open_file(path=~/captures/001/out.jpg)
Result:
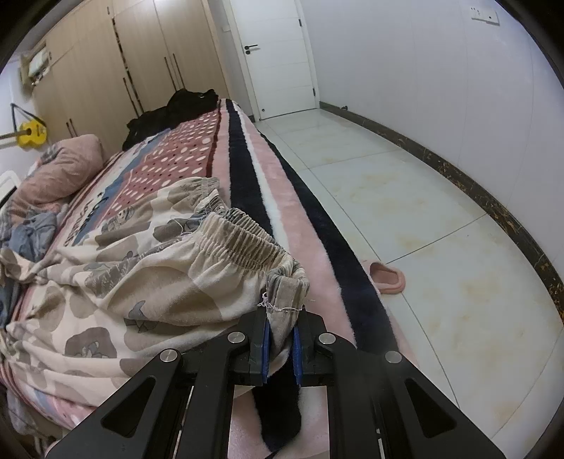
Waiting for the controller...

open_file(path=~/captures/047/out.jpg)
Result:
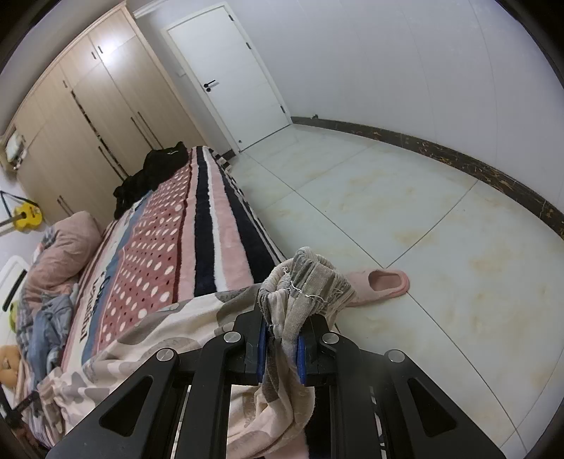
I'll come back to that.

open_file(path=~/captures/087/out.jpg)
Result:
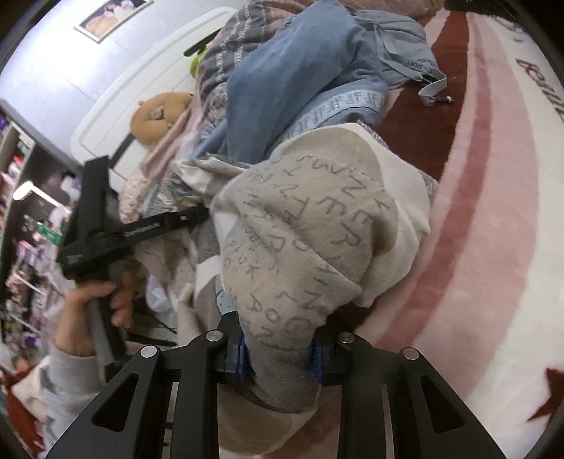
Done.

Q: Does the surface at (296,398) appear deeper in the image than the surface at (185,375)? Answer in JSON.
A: {"answer": true}
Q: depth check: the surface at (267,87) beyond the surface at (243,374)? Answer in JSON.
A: {"answer": true}
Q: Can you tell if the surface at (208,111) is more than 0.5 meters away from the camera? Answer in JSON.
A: {"answer": false}
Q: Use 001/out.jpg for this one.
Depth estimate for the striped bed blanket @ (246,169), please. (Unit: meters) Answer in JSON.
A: {"answer_m": 0.290}
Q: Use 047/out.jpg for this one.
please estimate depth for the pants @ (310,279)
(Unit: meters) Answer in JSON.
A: {"answer_m": 0.099}
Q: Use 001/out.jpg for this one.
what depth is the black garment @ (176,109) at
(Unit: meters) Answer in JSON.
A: {"answer_m": 0.816}
